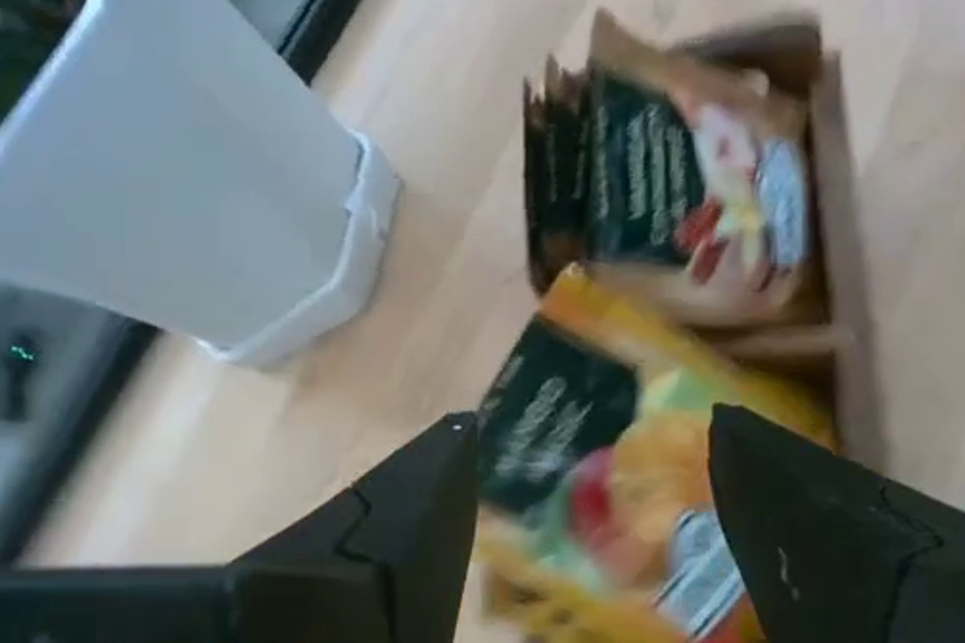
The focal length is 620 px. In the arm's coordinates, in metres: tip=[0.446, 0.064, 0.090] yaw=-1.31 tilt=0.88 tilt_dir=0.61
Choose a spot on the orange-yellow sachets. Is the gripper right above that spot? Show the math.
Orange-yellow sachets: pixel (632, 492)
Spot straight below the gripper: (624, 455)
Gap right in the image ≈ 0.000 m
Gap up in the image ≈ -0.007 m
Image right, in the arm's axes = (cos(yaw), sin(yaw)) = (cos(-1.31), sin(-1.31)) = (0.258, -0.966)
Image up, in the arm's axes = (-sin(yaw), cos(yaw)) = (0.966, 0.258)
Move = gap right × image right + gap up × image up = 0.000 × (0.258, -0.966) + (-0.007) × (0.966, 0.258) = (-0.007, -0.002) m
Target = tip + move = (0.446, 0.064) + (-0.007, -0.002) = (0.439, 0.062) m
Distance to move = √((-0.007)² + (-0.002)²) = 0.007 m
Lined up (within 0.02 m)? 0.007 < 0.02, so yes
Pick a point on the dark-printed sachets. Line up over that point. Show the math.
Dark-printed sachets: pixel (651, 164)
Spot straight below the gripper: (624, 455)
Gap right in the image ≈ 0.014 m
Gap up in the image ≈ 0.065 m
Image right, in the arm's axes = (cos(yaw), sin(yaw)) = (cos(-1.31), sin(-1.31)) = (0.258, -0.966)
Image up, in the arm's axes = (-sin(yaw), cos(yaw)) = (0.966, 0.258)
Move = gap right × image right + gap up × image up = 0.014 × (0.258, -0.966) + 0.065 × (0.966, 0.258) = (0.066, 0.003) m
Target = tip + move = (0.446, 0.064) + (0.066, 0.003) = (0.512, 0.067) m
Distance to move = √(0.066² + 0.003²) = 0.066 m
Lined up before moving (within 0.02 m)? 0.066 ≥ 0.02, so no
